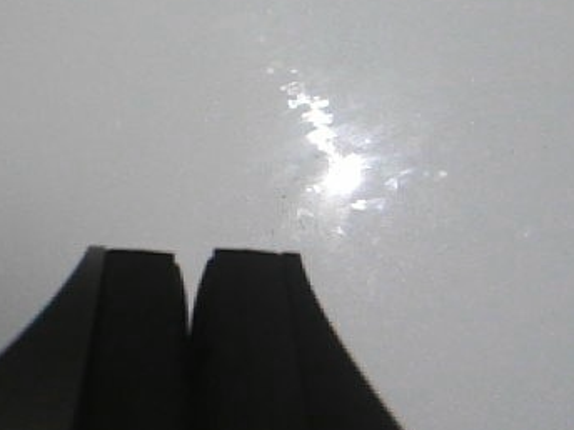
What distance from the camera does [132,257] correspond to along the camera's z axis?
112 mm

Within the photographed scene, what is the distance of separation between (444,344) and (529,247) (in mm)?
64

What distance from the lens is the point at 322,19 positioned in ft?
1.57

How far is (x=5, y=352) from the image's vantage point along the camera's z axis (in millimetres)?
85

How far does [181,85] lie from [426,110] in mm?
137

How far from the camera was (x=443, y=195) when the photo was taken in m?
0.42

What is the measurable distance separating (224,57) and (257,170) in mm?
81

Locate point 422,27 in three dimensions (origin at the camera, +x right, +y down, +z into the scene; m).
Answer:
(0.078, -0.107, 0.471)

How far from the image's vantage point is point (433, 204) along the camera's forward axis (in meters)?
0.42

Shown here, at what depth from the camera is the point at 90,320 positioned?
0.09 metres

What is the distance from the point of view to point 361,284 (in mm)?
400

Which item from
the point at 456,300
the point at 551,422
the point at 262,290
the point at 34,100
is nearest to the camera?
the point at 262,290

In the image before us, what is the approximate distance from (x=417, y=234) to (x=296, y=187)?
0.211 ft

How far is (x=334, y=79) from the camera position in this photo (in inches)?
18.05

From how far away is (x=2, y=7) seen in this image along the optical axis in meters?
0.50

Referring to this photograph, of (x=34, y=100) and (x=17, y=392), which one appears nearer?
(x=17, y=392)

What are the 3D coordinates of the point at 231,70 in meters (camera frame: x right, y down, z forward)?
(-0.032, -0.083, 0.466)

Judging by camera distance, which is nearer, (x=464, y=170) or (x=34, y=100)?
(x=464, y=170)

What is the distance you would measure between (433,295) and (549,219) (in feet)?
0.23

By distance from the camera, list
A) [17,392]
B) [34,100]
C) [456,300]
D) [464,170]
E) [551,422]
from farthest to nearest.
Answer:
[34,100] > [464,170] > [456,300] > [551,422] > [17,392]

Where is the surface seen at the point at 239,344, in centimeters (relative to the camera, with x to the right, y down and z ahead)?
(-0.5, 1.4, 9.5)

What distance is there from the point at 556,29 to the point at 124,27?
0.816 feet

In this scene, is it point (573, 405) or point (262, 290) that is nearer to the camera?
point (262, 290)
